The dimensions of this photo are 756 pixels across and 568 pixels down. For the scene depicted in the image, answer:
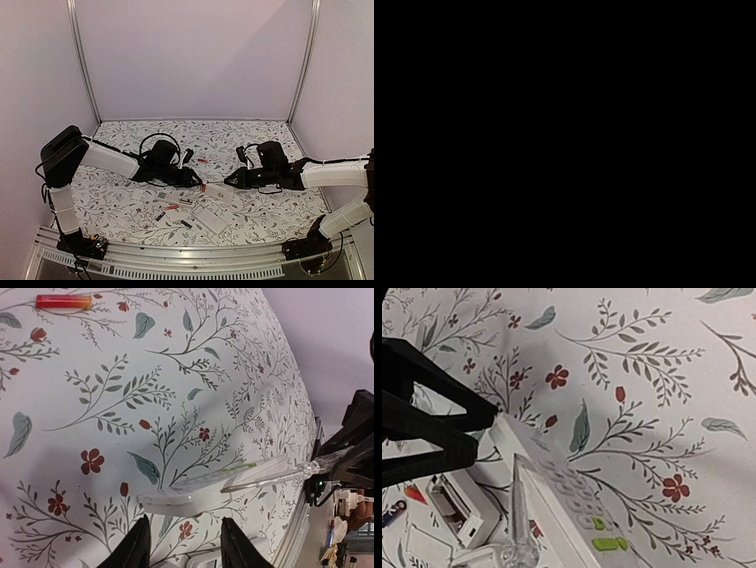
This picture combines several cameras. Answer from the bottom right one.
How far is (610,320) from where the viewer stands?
0.711 feet

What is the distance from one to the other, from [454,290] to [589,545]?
288 mm

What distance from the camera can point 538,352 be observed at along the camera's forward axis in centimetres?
24.5

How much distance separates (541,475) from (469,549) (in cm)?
12.3

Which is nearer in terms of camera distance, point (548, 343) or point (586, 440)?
point (586, 440)

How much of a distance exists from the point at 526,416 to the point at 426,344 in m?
0.165

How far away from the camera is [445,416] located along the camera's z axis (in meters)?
0.201

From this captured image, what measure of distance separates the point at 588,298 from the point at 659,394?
0.086 m

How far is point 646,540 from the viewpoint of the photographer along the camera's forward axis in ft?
0.582

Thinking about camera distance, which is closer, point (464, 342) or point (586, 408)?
point (586, 408)

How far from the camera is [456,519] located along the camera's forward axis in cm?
23.9

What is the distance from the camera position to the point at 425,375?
190mm

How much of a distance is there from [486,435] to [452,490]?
0.048m

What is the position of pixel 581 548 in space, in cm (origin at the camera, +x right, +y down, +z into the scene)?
(0.6, 4.8, 13.6)

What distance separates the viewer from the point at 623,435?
197mm

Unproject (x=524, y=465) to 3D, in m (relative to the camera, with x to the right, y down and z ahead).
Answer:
(-0.021, 0.017, 0.164)

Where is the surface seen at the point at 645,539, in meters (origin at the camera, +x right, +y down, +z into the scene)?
(0.041, 0.058, 0.178)

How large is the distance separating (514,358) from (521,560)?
17.9 centimetres

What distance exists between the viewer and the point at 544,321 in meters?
0.248

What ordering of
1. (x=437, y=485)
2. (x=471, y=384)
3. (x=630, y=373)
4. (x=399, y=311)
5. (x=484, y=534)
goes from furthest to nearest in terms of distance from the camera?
1. (x=399, y=311)
2. (x=471, y=384)
3. (x=437, y=485)
4. (x=484, y=534)
5. (x=630, y=373)

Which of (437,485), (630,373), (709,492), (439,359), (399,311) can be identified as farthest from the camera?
(399,311)

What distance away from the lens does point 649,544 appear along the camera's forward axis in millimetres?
176
